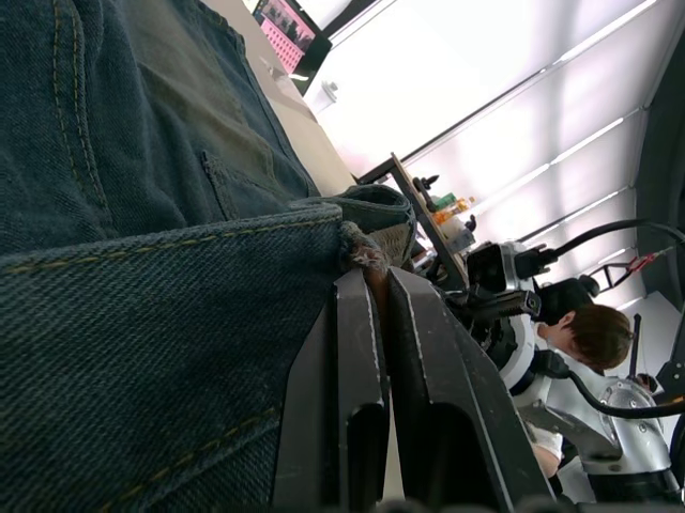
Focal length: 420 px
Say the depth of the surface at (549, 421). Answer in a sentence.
The range from the camera to the surface at (549, 421) is 30.1 cm.
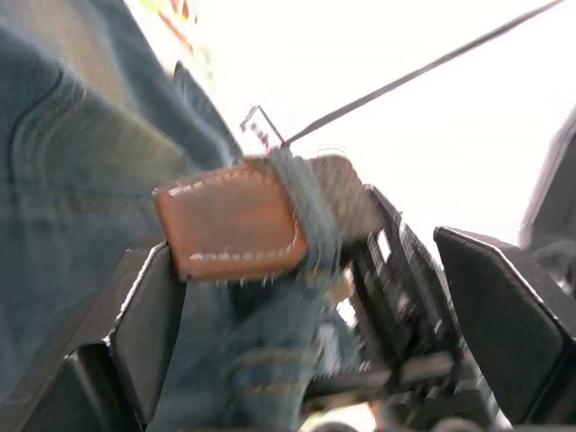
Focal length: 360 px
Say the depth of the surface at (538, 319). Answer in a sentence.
The range from the camera to the surface at (538, 319) is 6.3 cm.
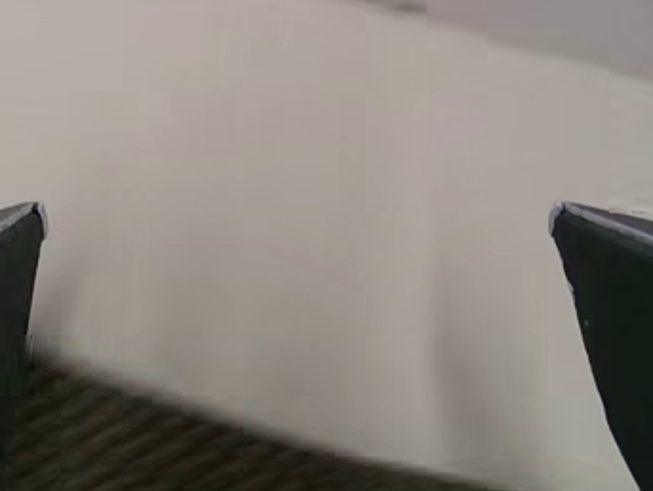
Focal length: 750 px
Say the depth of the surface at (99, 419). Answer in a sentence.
The range from the camera to the surface at (99, 419) is 12.1 cm.
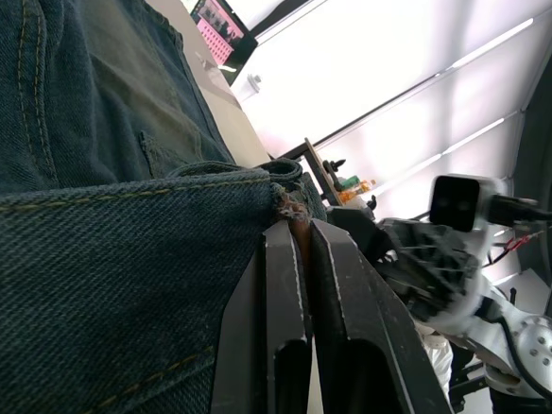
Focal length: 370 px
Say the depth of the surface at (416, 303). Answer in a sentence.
The range from the camera to the surface at (416, 303) is 25.9 cm.
